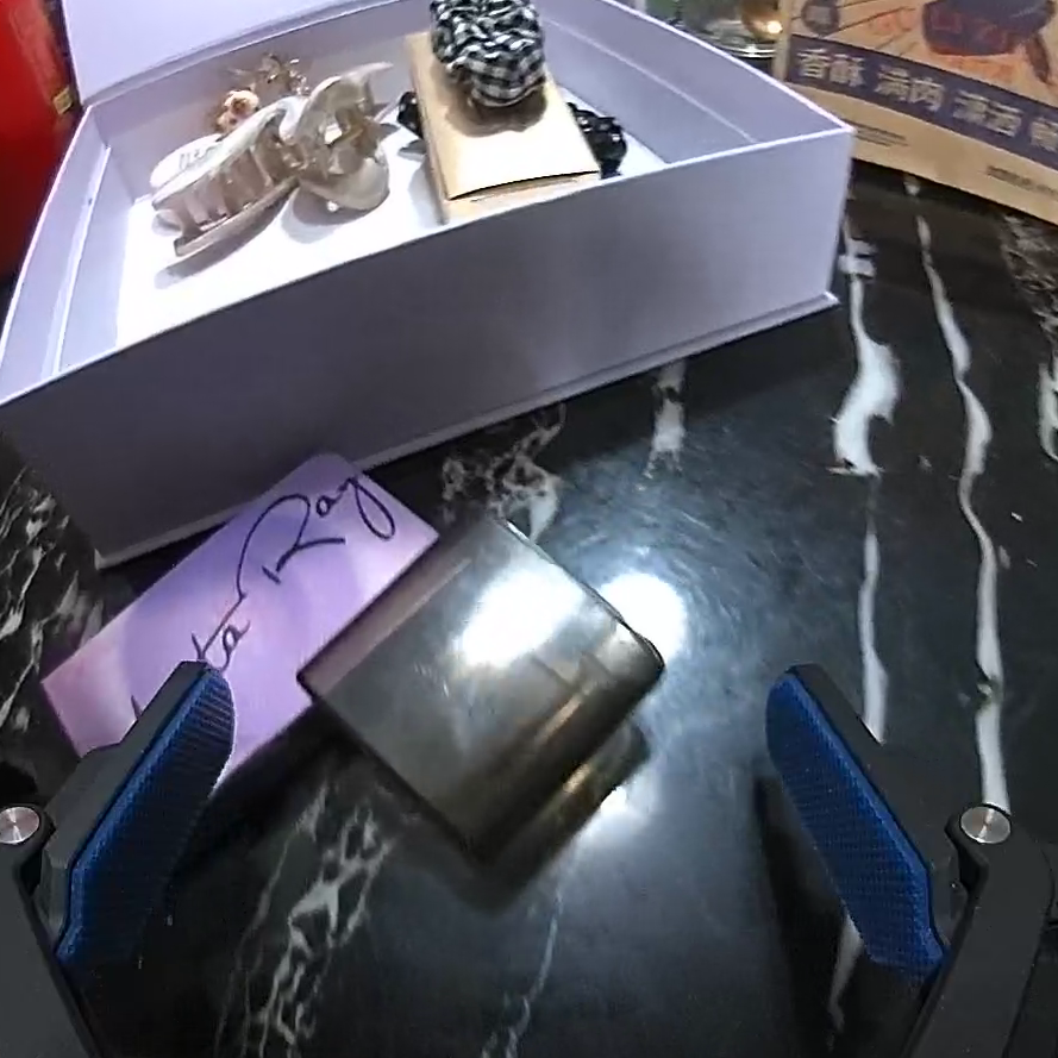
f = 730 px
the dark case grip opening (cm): 4.1
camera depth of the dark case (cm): 10.3
